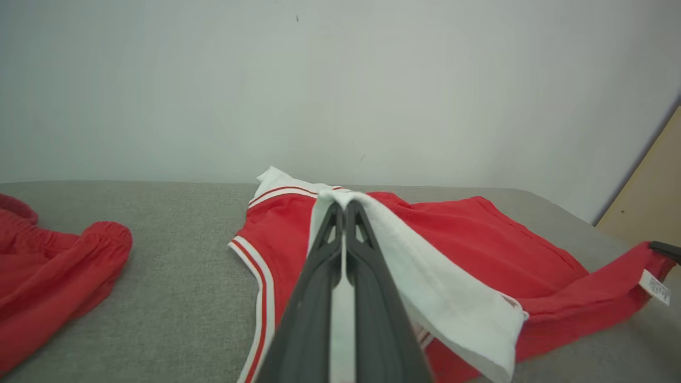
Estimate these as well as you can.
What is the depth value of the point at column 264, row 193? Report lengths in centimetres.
Its depth is about 30.2 cm.
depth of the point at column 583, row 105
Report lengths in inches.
Maybe 29.8 in.
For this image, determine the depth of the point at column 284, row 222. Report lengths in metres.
Maybe 0.271 m.
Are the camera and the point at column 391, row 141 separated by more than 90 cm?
no
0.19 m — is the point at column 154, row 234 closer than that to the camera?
no
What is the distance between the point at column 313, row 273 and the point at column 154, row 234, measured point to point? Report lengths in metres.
Estimated: 0.242 m.
